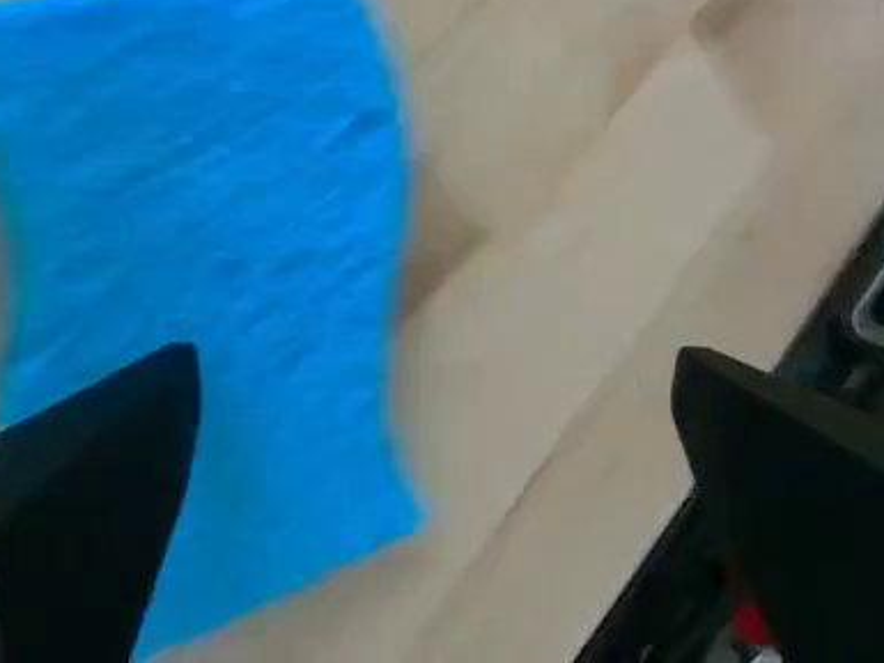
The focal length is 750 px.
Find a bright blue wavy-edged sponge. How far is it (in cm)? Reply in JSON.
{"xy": [182, 230], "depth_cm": 11.5}
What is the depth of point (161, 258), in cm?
11.5
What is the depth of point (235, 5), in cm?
11.5
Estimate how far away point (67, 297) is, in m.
0.110
